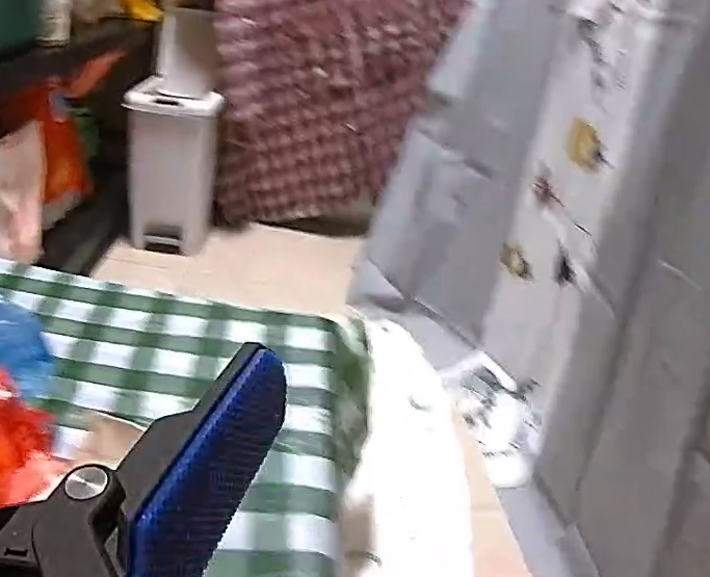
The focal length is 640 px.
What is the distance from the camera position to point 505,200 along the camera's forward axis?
1.021 m

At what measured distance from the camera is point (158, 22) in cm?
130.1

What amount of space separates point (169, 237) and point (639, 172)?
1.032 meters

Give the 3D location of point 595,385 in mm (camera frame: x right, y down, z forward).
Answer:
(260, 113, 671)

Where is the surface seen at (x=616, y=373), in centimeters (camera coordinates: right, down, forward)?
(26.6, 9.5, 62.2)

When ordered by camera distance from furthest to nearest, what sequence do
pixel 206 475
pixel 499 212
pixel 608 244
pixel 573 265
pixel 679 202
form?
pixel 499 212 → pixel 573 265 → pixel 608 244 → pixel 679 202 → pixel 206 475

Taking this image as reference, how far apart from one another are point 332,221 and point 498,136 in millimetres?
609

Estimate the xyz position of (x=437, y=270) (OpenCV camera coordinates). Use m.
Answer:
(0.152, -0.033, 1.175)

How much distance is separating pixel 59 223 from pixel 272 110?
54.3 cm

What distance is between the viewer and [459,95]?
1.194m

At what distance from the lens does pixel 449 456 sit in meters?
0.895

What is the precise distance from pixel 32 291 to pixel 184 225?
2.574 ft

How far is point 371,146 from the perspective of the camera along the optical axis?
1442 mm

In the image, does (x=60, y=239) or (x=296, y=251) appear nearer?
(x=60, y=239)

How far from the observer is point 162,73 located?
134.0cm

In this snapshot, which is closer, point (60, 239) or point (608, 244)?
point (608, 244)

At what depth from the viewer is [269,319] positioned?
607 mm

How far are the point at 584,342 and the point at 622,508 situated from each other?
20.7 centimetres

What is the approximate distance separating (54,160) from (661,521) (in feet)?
3.514

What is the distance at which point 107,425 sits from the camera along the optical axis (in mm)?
352

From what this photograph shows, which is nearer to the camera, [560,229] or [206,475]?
[206,475]

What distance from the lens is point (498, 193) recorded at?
3.406 feet

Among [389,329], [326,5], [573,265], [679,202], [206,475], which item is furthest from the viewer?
[326,5]
